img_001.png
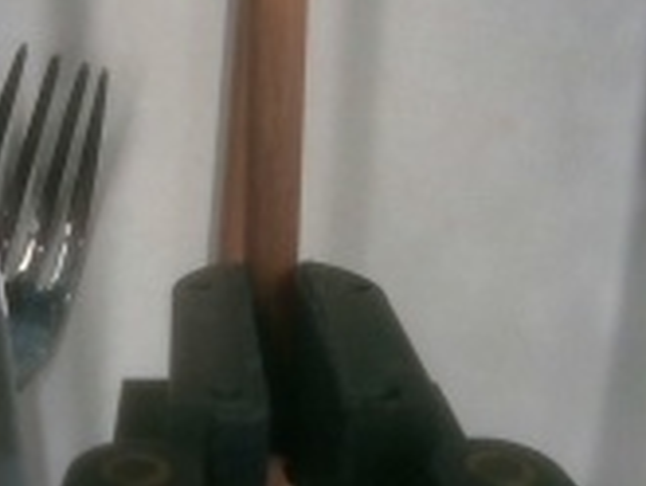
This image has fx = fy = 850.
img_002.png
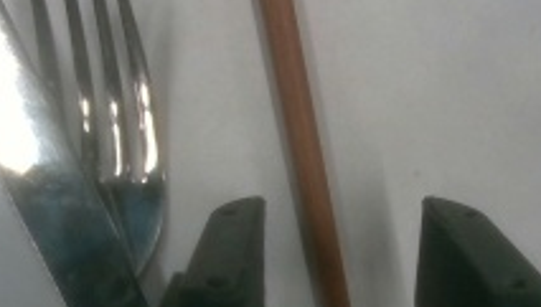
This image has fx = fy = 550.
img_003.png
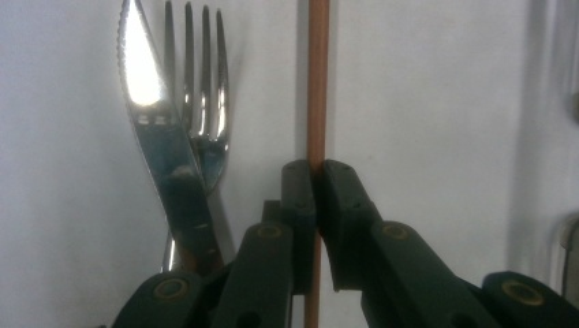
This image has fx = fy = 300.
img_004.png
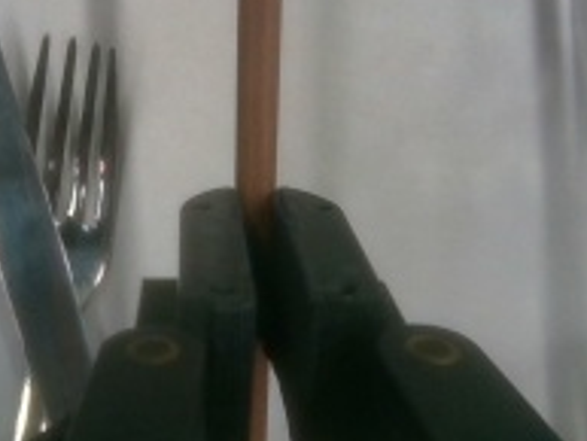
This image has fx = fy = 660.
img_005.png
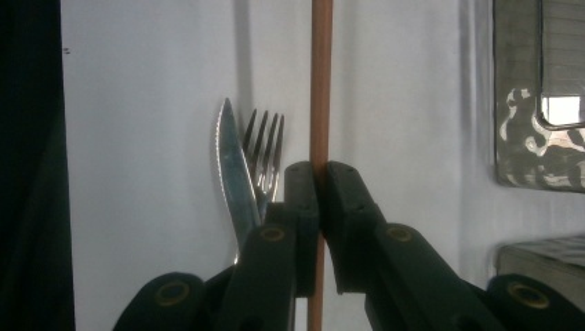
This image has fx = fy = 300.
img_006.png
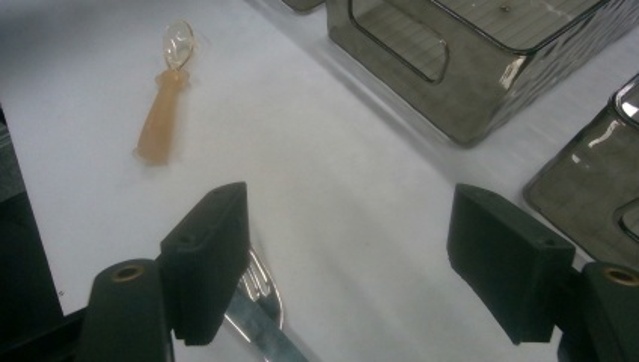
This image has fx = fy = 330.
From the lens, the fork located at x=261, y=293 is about 0.173 m away.
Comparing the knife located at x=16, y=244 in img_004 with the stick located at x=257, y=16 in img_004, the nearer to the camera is the stick.
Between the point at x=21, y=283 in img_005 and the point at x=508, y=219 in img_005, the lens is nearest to the point at x=21, y=283 in img_005.
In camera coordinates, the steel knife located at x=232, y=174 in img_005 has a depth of 0.148 m.
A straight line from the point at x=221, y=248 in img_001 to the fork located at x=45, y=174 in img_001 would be 0.037 m long.
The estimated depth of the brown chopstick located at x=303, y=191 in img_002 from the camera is 0.120 m.
